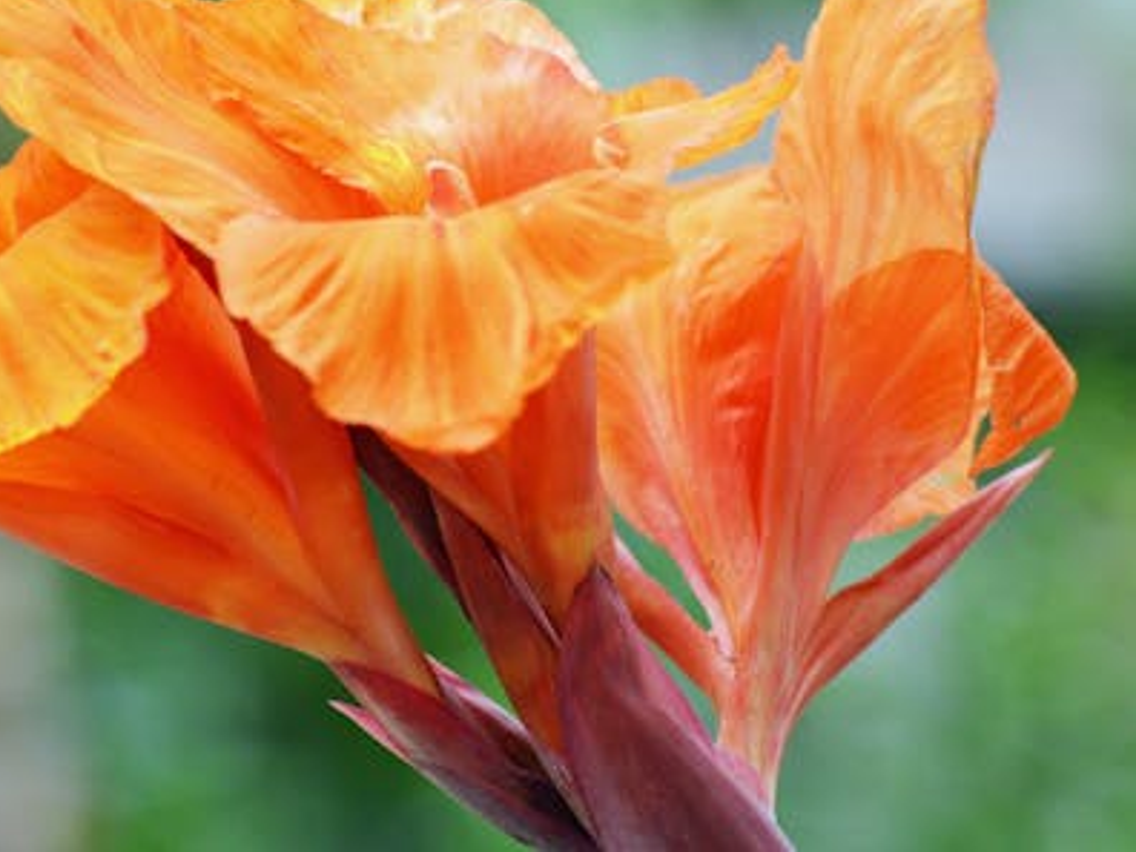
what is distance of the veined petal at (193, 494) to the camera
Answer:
Approximately 474 mm.
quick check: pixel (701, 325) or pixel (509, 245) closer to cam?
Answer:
Pixel (509, 245).
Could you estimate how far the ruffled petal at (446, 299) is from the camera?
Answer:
Approximately 426 mm.
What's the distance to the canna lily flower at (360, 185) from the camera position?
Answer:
Approximately 457 mm.
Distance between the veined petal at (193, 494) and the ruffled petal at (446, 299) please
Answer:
Approximately 60 mm.
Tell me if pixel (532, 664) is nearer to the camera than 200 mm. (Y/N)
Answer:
N.
